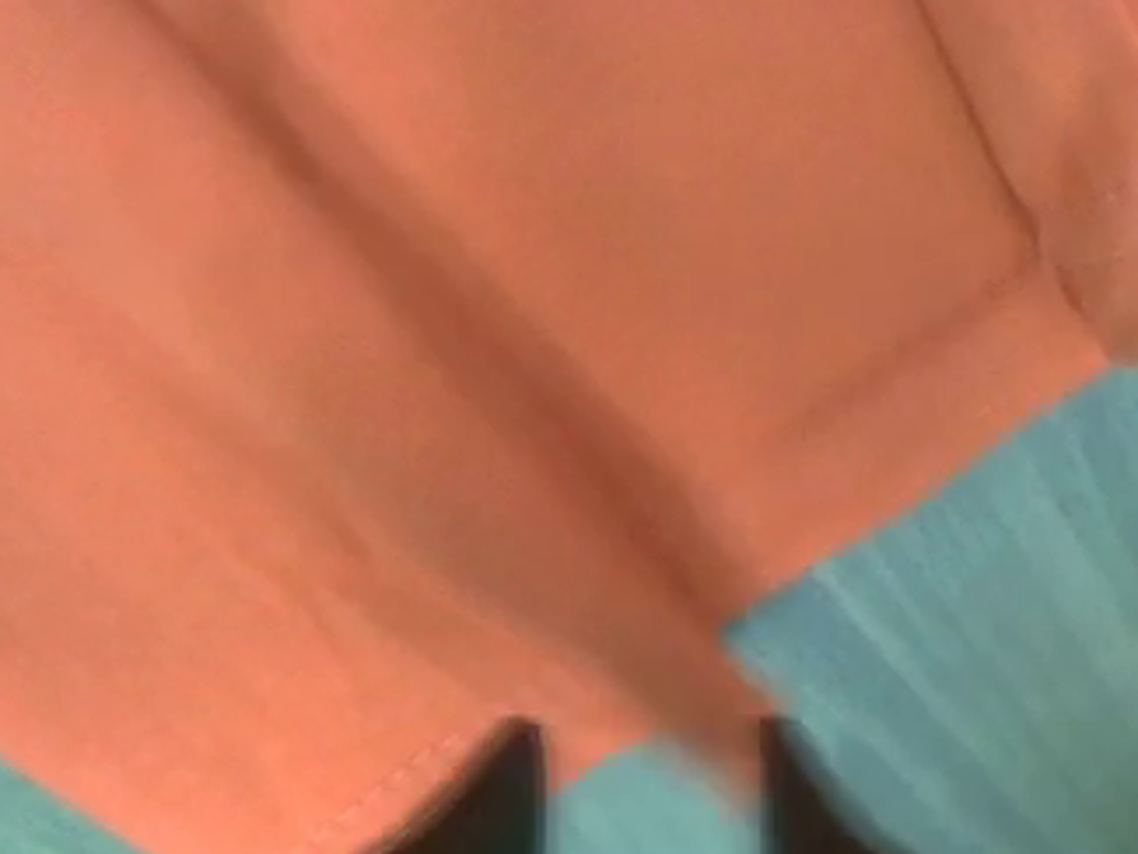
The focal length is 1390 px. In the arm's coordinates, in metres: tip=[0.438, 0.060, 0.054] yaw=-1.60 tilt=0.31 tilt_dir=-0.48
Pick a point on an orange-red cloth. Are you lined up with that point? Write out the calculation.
Orange-red cloth: pixel (274, 232)
Going straight down, the gripper lands at: (623, 590)
Offset right in the picture ≈ -0.033 m
Offset up in the picture ≈ 0.049 m
Picture right, in the arm's axes = (cos(yaw), sin(yaw)) = (cos(-1.60), sin(-1.60)) = (-0.029, -1.000)
Picture up, in the arm's axes = (-sin(yaw), cos(yaw)) = (1.000, -0.029)
Move = offset right × picture right + offset up × picture up = -0.033 × (-0.029, -1.000) + 0.049 × (1.000, -0.029) = (0.050, 0.032) m
Target = tip + move = (0.438, 0.060) + (0.050, 0.032) = (0.488, 0.092) m
Distance to move = √(0.050² + 0.032²) = 0.059 m
Lined up (within 0.02 m)? 0.059 ≥ 0.02, so no
